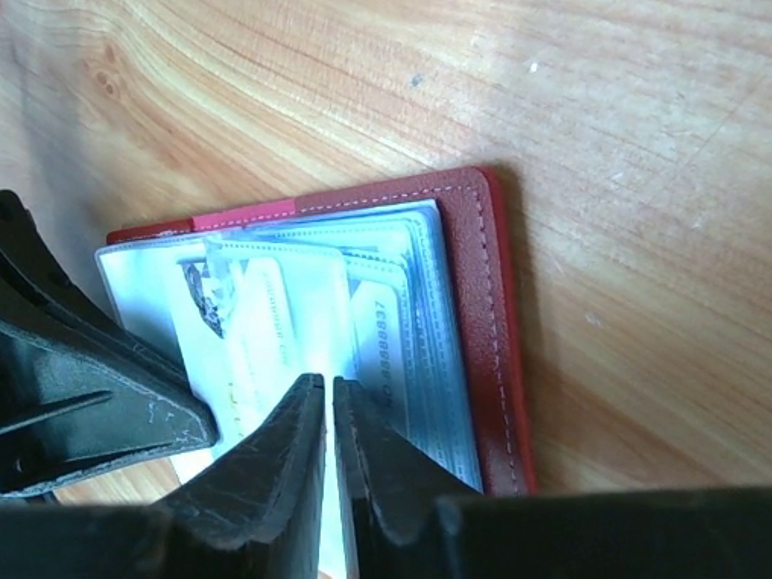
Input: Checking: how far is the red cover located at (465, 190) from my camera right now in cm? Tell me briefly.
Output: Close to 12.3cm.
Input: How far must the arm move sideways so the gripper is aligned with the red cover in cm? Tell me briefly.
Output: Should be 3.0cm right.
